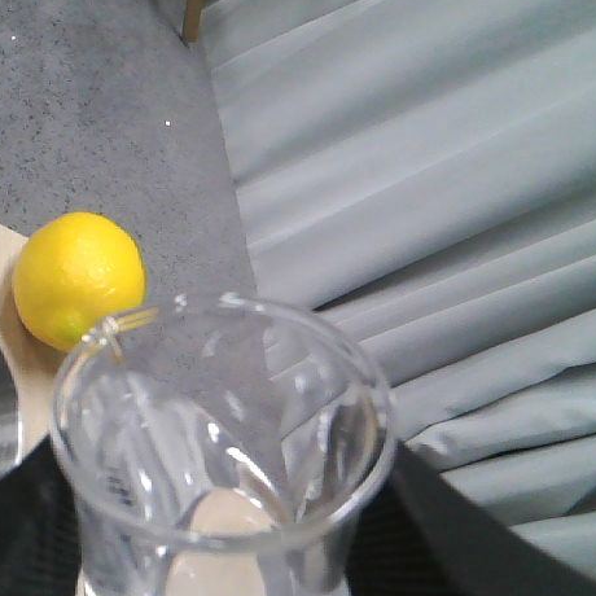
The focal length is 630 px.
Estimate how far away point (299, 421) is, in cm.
11.6
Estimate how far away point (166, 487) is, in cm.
12.0
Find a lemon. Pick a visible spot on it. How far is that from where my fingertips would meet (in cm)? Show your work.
Where the fingertips would meet: at (227, 453), depth ≈ 11.7 cm
Lemon: at (79, 270), depth ≈ 30.1 cm
Forward = object depth - fingertip depth = 30.1 - 11.7 = 18.4 cm
Right of the fingertips ≈ -6.9 cm
Down from the fingertips ≈ -3.7 cm
Distance = sqrt(forward^2 + right^2 + down^2) = sqrt(18.4^2 + (-6.9)^2 + (-3.7)^2) = 20.0 cm
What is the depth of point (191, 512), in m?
0.124
